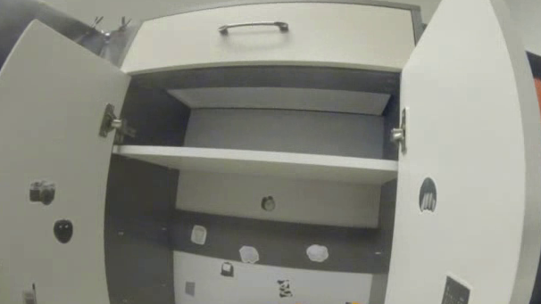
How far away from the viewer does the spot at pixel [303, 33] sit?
About 406 millimetres.
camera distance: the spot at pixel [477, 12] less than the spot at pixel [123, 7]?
Yes.
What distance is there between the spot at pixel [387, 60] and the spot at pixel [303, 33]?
I'd say 133 millimetres.
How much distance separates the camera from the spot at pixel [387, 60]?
That's 366 millimetres.
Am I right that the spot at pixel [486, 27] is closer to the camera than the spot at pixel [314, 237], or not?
Yes.
